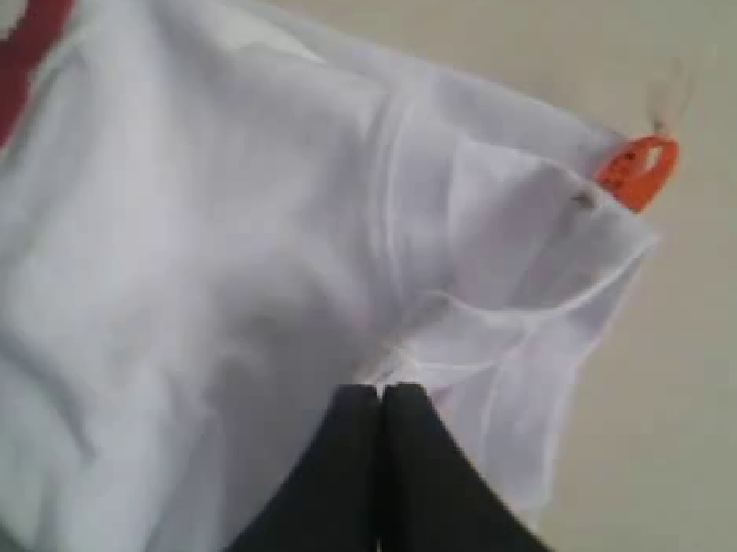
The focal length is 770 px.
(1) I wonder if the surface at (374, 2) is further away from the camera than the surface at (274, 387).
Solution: yes
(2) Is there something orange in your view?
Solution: Yes, there is.
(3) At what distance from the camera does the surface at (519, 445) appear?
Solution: 23.8 cm
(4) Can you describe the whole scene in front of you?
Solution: A crumpled piece of white fabric, which looks like a garment, lies on a plain beige surface. A small orange loop or tag sticks out near its right end, and there is a red patch in the upper left corner. The dark gripper fingers come in from the bottom of the view, and the picture is somewhat blurry.
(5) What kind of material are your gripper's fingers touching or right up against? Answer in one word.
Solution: Fabric
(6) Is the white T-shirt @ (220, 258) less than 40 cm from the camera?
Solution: yes
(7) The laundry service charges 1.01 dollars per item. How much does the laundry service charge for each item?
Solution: 1.01 dollars
